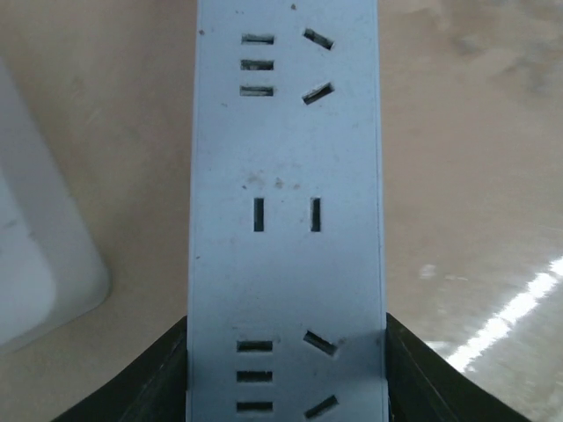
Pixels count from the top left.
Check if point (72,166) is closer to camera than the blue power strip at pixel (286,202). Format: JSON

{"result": false}

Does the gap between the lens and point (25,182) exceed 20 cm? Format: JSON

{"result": false}

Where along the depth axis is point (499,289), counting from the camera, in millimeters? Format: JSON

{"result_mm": 126}

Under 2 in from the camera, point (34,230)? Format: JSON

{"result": false}

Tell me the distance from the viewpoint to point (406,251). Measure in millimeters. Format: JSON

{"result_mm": 126}

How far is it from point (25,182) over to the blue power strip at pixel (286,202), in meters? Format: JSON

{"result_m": 0.084}

